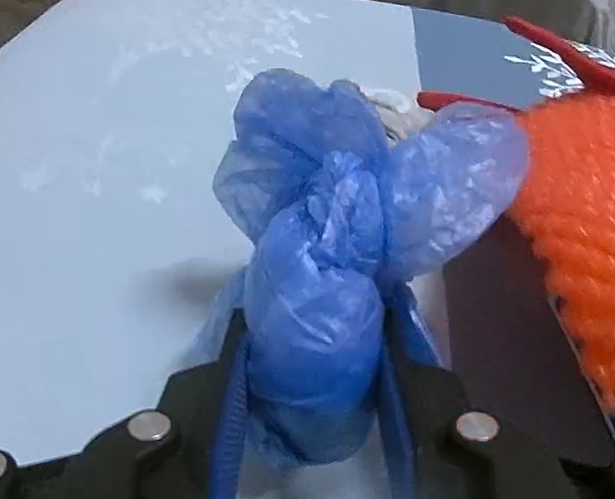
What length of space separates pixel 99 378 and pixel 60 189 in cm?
9.7

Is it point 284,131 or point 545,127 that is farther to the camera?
point 545,127

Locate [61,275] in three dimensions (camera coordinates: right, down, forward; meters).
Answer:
(-0.091, 0.011, 0.186)

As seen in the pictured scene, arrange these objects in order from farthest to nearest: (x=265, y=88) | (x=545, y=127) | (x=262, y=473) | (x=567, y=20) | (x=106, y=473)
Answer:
1. (x=567, y=20)
2. (x=545, y=127)
3. (x=262, y=473)
4. (x=265, y=88)
5. (x=106, y=473)

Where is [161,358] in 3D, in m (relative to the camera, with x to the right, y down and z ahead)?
(-0.047, 0.036, 0.168)

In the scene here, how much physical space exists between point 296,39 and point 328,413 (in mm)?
278

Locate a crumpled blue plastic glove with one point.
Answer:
(334, 253)

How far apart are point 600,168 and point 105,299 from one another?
0.550ft

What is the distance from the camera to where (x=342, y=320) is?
0.099 m

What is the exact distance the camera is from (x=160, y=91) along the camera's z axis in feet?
0.900

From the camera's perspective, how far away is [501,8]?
2.724ft

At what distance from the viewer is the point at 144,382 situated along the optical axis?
16.2cm

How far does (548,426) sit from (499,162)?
0.318ft

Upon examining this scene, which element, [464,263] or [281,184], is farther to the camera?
[464,263]

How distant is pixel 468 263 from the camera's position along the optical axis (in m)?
0.207

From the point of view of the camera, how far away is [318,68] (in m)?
0.300

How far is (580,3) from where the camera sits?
0.693 meters

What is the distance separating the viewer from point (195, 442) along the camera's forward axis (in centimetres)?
7.8
